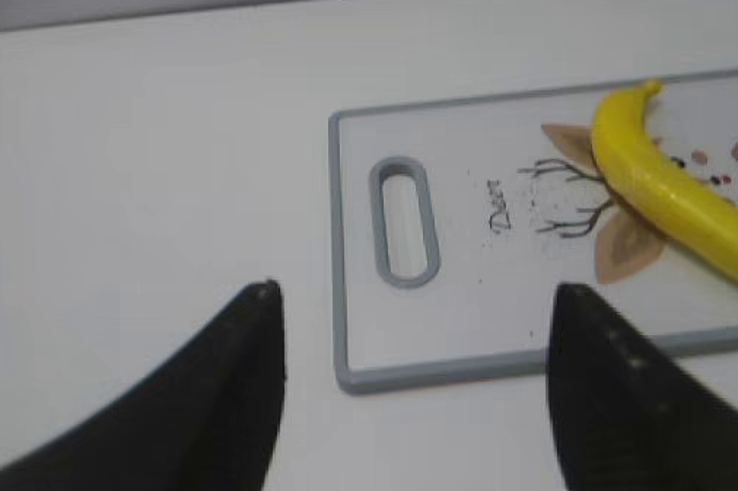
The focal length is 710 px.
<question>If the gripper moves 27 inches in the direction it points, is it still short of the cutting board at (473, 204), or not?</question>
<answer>No</answer>
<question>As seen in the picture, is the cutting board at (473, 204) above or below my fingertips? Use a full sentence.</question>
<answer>The cutting board at (473, 204) appears above the fingertips in the picture.</answer>
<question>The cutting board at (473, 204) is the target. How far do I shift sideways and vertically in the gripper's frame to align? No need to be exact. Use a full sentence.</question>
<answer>The alignment correction needed for the cutting board at (473, 204) in the gripper's own frame is 4 centimeters right and 13 centimeters down.</answer>
